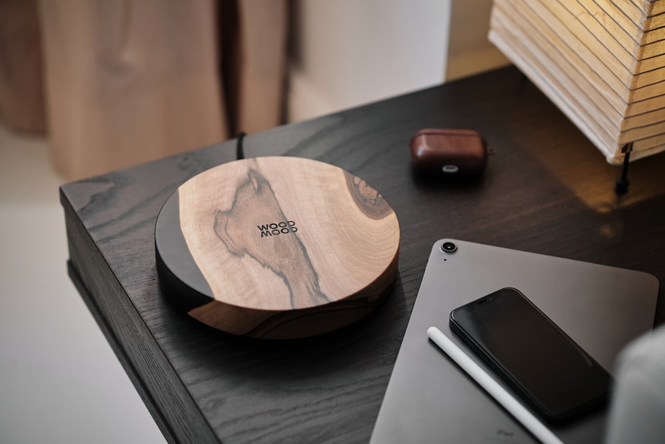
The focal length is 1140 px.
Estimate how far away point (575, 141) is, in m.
1.040
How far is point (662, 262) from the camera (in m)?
0.895
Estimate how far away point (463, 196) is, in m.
0.963
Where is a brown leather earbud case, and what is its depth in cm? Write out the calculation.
Pixel: (448, 152)
Edge pixels: (411, 150), (487, 154)
Size in pixels = √((487 − 411)² + (154 − 150)²) = 76 px
Real size ≈ 6.4 cm
Distance from the camera = focal length × real size / size in pixels = 1140 × 6.4 / 76 = 96.0 cm
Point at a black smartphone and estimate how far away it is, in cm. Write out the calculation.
Pixel: (531, 355)
Edge pixels: (466, 304), (599, 405)
Size in pixels = √((599 − 466)² + (405 − 304)²) = 167 px
Real size ≈ 11.6 cm
Distance from the camera = focal length × real size / size in pixels = 1140 × 11.6 / 167 = 79.2 cm
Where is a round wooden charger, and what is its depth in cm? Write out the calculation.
Pixel: (276, 247)
Edge pixels: (157, 247), (398, 249)
Size in pixels = √((398 − 157)² + (249 − 247)²) = 241 px
Real size ≈ 17.9 cm
Distance from the camera = focal length × real size / size in pixels = 1140 × 17.9 / 241 = 84.7 cm
